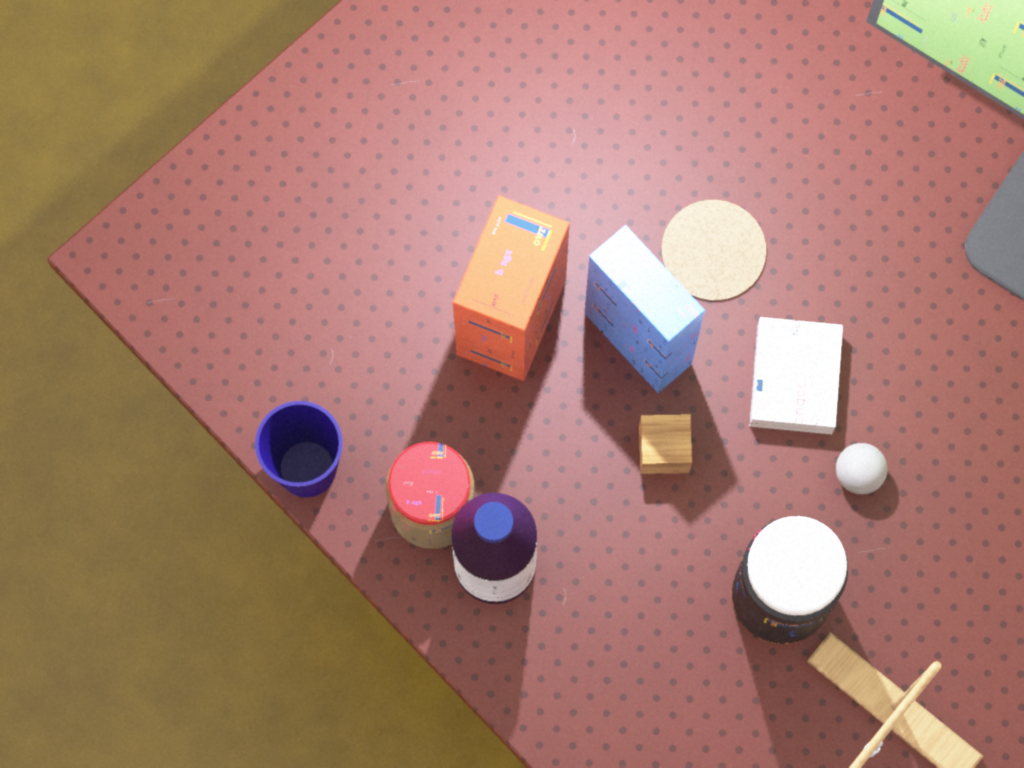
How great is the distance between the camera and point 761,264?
7.944ft

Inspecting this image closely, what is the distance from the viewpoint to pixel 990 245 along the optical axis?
241.9 centimetres

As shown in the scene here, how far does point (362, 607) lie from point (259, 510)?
160mm

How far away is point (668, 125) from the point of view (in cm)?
245.6

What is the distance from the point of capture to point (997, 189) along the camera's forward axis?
2.44m

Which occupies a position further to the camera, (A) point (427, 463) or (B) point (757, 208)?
(B) point (757, 208)

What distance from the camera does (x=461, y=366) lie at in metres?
2.40

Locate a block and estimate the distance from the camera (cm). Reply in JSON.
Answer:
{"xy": [665, 444], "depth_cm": 234.5}

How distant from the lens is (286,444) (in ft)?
7.77

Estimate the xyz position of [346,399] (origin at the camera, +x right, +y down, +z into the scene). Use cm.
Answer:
(-14.1, 1.3, 239.7)

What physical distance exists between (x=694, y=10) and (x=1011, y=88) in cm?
34.1

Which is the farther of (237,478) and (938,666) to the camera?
(237,478)

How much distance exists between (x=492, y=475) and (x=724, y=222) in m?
0.30

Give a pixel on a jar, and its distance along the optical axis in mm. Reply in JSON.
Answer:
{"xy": [428, 493], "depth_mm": 2269}

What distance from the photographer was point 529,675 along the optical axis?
2339 mm

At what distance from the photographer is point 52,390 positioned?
3.19 metres

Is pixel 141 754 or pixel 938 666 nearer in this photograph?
pixel 938 666

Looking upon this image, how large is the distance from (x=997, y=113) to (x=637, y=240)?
403 millimetres

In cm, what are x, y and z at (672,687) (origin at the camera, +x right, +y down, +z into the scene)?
(13.3, 25.2, 233.6)
